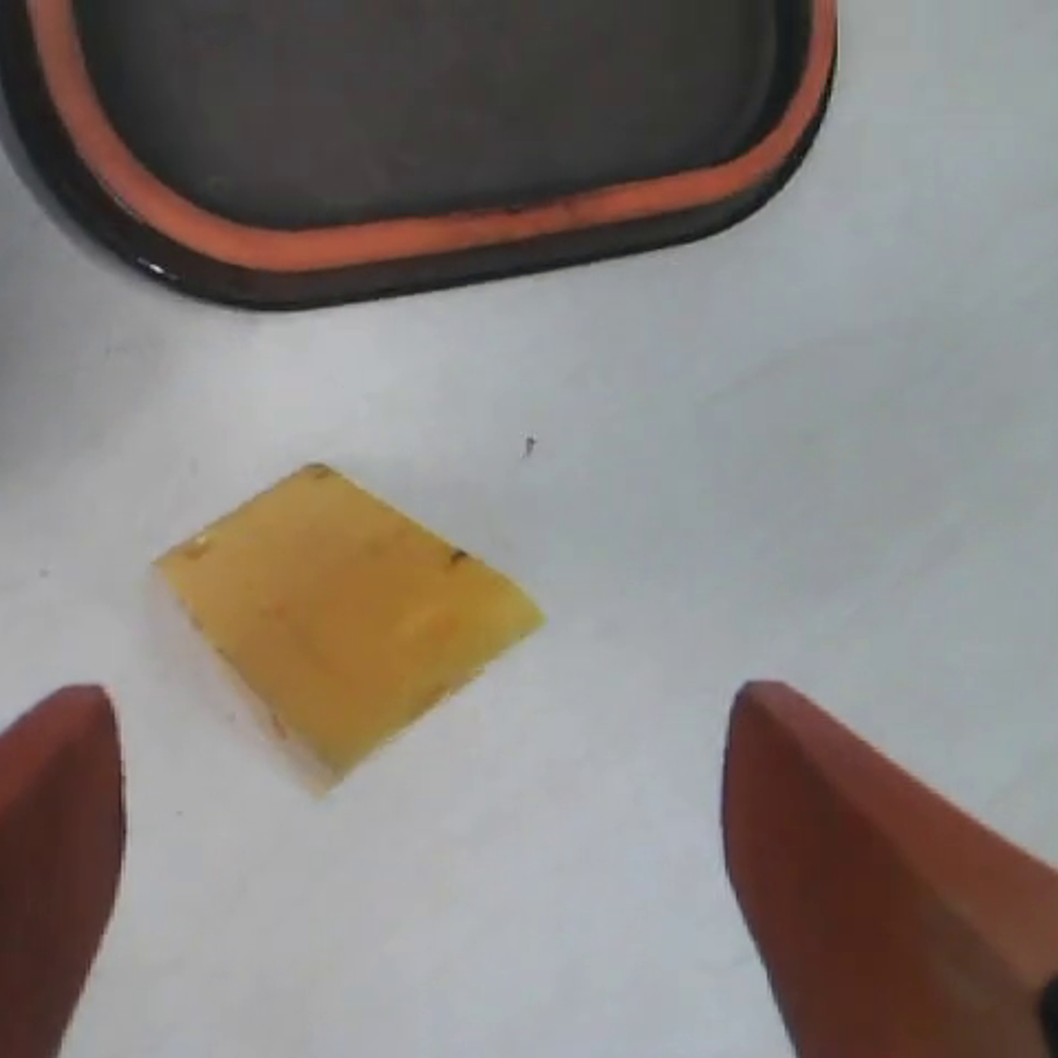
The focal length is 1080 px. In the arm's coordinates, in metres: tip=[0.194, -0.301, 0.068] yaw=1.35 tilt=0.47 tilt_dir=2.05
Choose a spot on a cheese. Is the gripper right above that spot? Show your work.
Cheese: pixel (347, 624)
Where the gripper would land: (405, 752)
Offset right in the picture ≈ -0.002 m
Offset up in the picture ≈ 0.012 m
Picture right, in the arm's axes = (cos(yaw), sin(yaw)) = (cos(1.35), sin(1.35)) = (0.219, 0.976)
Picture up, in the arm's axes = (-sin(yaw), cos(yaw)) = (-0.976, 0.219)
Move = offset right · picture right + offset up · picture up = -0.002 · (0.219, 0.976) + 0.012 · (-0.976, 0.219) = (-0.012, 0.001) m
New position = tip + move = (0.194, -0.301) + (-0.012, 0.001) = (0.182, -0.300) m
Length of the move = √((-0.012)² + 0.001²) = 0.012 m
Lined up (within 0.02 m)? 0.012 < 0.02, so yes
